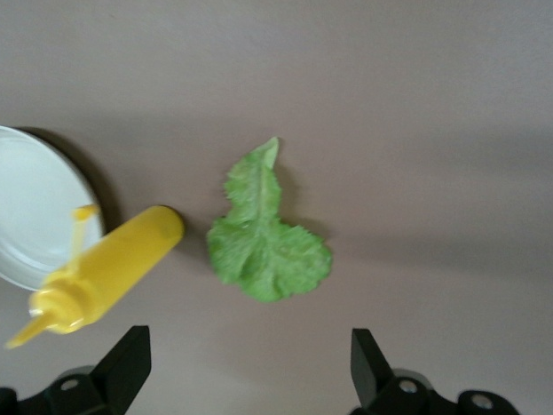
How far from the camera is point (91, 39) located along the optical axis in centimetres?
31.3

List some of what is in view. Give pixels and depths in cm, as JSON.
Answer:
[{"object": "lettuce leaf", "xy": [264, 243], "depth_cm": 33.5}]

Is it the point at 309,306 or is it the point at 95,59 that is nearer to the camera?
the point at 95,59

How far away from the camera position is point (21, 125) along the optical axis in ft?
1.186

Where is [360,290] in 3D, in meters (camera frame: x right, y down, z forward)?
(0.087, 0.085, 0.352)

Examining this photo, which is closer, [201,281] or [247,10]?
[247,10]

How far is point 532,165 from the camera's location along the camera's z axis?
0.911ft

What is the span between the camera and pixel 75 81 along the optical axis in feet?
1.085

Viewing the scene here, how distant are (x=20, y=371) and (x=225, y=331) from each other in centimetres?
36.8

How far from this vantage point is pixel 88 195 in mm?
346

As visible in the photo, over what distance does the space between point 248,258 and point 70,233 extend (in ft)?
0.716

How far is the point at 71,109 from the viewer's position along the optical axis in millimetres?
342

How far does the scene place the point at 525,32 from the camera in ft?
0.812

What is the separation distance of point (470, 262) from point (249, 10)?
0.969 feet

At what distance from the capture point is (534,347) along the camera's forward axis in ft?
1.102

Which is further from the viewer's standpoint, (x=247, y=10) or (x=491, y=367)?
(x=491, y=367)

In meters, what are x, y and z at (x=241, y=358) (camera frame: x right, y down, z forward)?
(-0.043, 0.186, 0.420)

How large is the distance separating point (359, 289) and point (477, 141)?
0.572 feet
